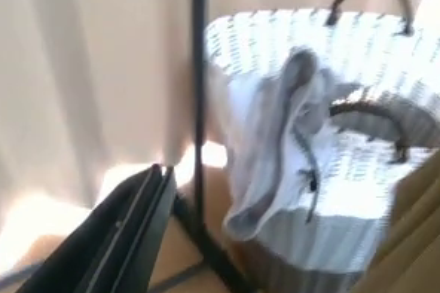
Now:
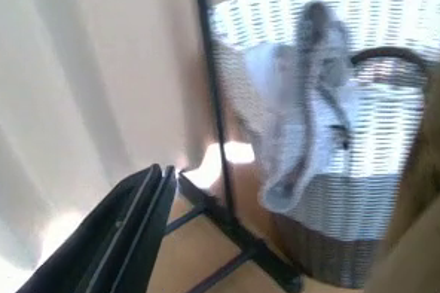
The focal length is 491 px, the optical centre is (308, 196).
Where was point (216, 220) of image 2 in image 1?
[183, 223]
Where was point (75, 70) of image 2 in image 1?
[63, 60]
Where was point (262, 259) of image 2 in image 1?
[222, 270]
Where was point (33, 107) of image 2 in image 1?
[15, 91]
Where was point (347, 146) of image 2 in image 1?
[315, 188]
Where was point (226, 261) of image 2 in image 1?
[188, 265]
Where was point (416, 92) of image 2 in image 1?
[390, 147]
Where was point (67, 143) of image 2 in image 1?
[45, 129]
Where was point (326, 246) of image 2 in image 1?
[284, 271]
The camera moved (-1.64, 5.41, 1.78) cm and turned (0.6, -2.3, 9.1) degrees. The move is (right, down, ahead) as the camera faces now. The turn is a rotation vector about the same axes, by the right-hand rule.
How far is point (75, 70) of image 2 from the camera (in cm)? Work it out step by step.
Match in image 1: (63, 60)
Lens distortion: small
With the camera's turn undone = (63, 60) rotated by (-0.6, 2.3, -9.1) degrees = (70, 106)
Parallax in y = 106 - 70 = 36 px
Pixels from centre = 106 - 196 = -90 px
Depth = (focal length · move down - pixels from centre · move ahead) / parallax = (491 · 5.41 - (-90) · 1.78) / 36 = (2656.31 - (-160.2)) / 36 = 2816.51 / 36 = 78.2 cm
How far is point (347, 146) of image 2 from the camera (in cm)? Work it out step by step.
Match in image 1: (315, 188)
Lens distortion: small
With the camera's turn undone = (315, 188) rotated by (-0.6, 2.3, -9.1) degrees = (334, 191)
Parallax in y = 191 - 146 = 45 px
Pixels from centre = 191 - 196 = -5 px
Depth = (focal length · move down - pixels from centre · move ahead) / parallax = (491 · 5.41 - (-5) · 1.78) / 45 = (2656.31 - (-8.9)) / 45 = 2665.21 / 45 = 59.2 cm
